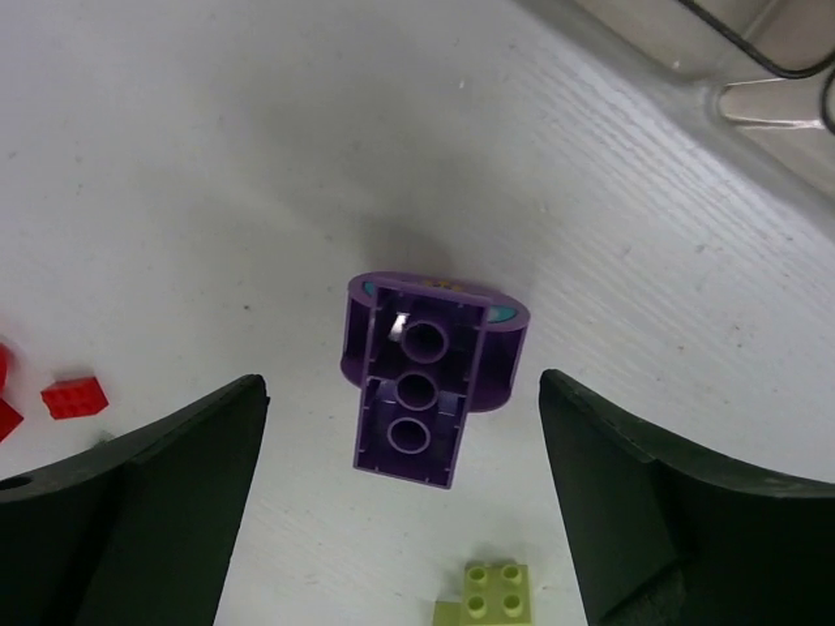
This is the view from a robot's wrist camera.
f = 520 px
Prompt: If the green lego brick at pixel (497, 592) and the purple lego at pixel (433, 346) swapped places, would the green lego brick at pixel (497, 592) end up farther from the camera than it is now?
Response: no

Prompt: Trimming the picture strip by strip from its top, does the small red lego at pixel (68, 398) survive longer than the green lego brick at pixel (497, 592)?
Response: no

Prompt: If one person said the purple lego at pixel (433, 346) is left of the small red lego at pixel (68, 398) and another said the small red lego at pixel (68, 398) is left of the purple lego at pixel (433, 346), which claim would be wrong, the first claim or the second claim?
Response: the first claim

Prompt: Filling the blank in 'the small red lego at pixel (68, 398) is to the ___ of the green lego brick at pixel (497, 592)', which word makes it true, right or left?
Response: left

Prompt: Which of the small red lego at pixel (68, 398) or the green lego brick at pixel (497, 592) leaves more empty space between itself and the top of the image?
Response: the green lego brick

